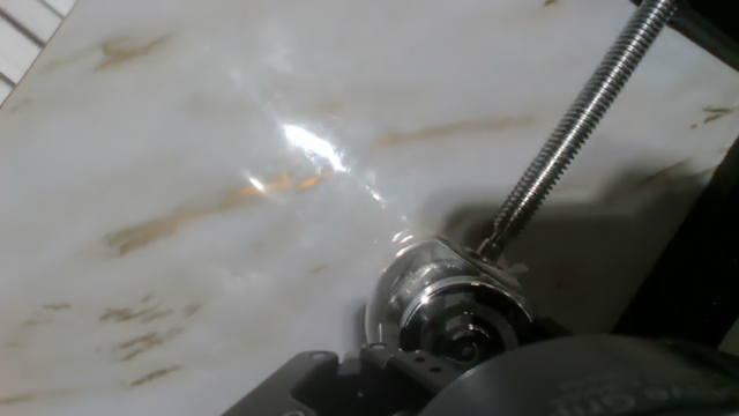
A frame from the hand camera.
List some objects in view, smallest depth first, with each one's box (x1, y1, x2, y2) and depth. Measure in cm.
1. round chrome metal fixture: [366, 239, 533, 366]; 19.9 cm
2. metal flexible hose: [478, 0, 677, 261]; 26.6 cm

